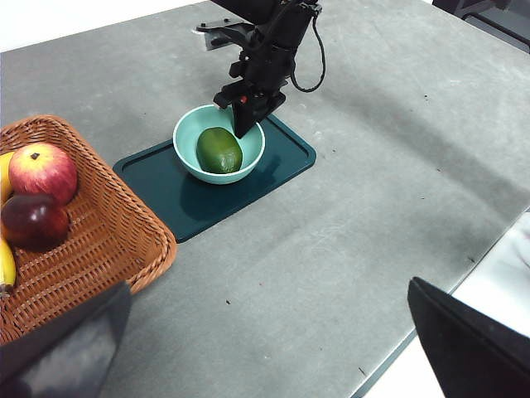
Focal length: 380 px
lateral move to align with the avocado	left by 0.069 meters
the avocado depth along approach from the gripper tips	0.381 meters
